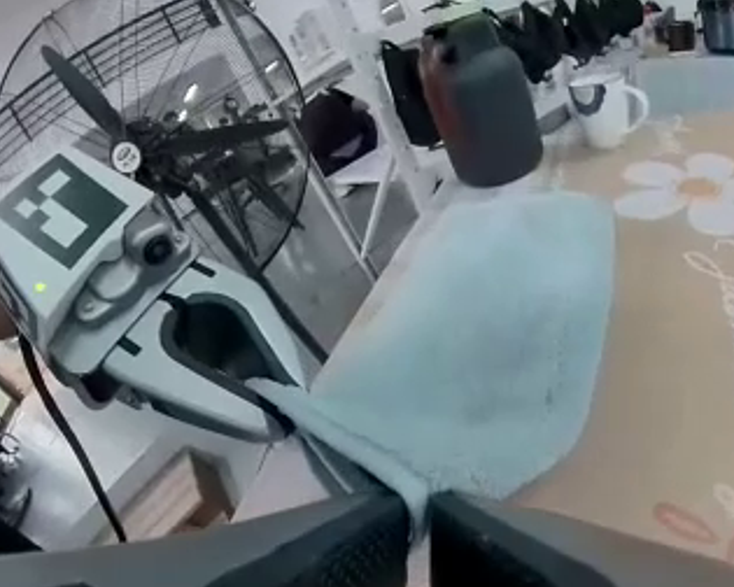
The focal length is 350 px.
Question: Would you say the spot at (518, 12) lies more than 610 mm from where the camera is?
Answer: yep

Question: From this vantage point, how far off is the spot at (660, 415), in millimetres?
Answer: 146 mm

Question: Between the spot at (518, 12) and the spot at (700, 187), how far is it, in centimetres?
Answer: 106.9 cm

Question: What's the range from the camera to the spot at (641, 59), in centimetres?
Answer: 110.7 cm

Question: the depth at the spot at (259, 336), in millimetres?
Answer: 208 mm

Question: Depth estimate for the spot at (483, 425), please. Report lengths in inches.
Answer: 7.2 in

